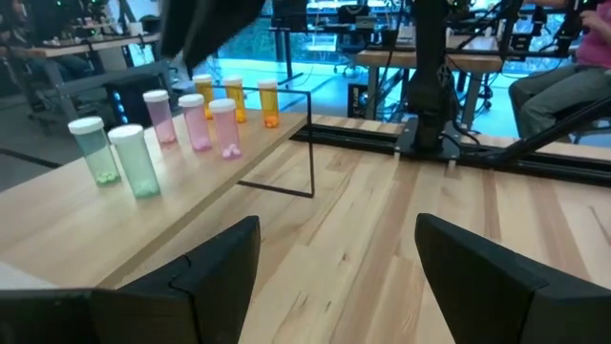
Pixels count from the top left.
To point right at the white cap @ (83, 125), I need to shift 21.2cm left and 0.3cm up.
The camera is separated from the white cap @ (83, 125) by 27.4cm.
